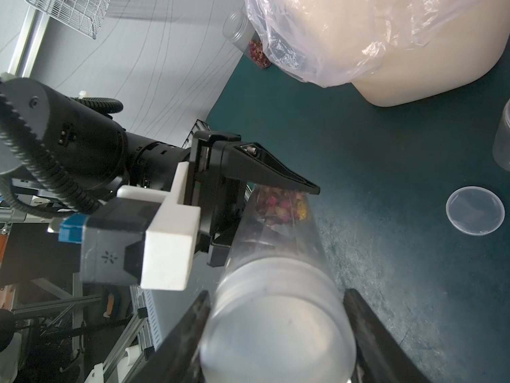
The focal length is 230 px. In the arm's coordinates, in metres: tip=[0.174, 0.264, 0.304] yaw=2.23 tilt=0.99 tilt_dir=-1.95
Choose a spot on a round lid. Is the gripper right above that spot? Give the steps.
Round lid: pixel (275, 342)
Going straight down, the gripper lands at: (276, 304)
Gap right in the picture ~ 0.014 m
Gap up in the picture ~ -0.006 m
Picture right, in the arm's axes = (cos(yaw), sin(yaw)) = (cos(2.23), sin(2.23)) = (-0.612, 0.790)
Picture up, in the arm's axes = (-sin(yaw), cos(yaw)) = (-0.790, -0.612)
Move = gap right * picture right + gap up * picture up = 0.014 * (-0.612, 0.790) + (-0.006) * (-0.790, -0.612) = (-0.004, 0.015) m
New position = tip + move = (0.174, 0.264) + (-0.004, 0.015) = (0.170, 0.279) m
Length of the move = sqrt((-0.004)**2 + 0.015**2) = 0.016 m
Lined up (within 0.02 m)? 0.016 < 0.02, so yes
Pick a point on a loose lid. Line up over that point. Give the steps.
Loose lid: pixel (475, 209)
Going straight down, the gripper lands at: (276, 304)
Gap right in the picture ~ 0.092 m
Gap up in the picture ~ 0.075 m
Picture right, in the arm's axes = (cos(yaw), sin(yaw)) = (cos(2.23), sin(2.23)) = (-0.612, 0.790)
Picture up, in the arm's axes = (-sin(yaw), cos(yaw)) = (-0.790, -0.612)
Move = gap right * picture right + gap up * picture up = 0.092 * (-0.612, 0.790) + 0.075 * (-0.790, -0.612) = (-0.116, 0.027) m
New position = tip + move = (0.174, 0.264) + (-0.116, 0.027) = (0.058, 0.291) m
Length of the move = sqrt((-0.116)**2 + 0.027**2) = 0.119 m
Lined up already (within 0.02 m)? 0.119 >= 0.02, so no
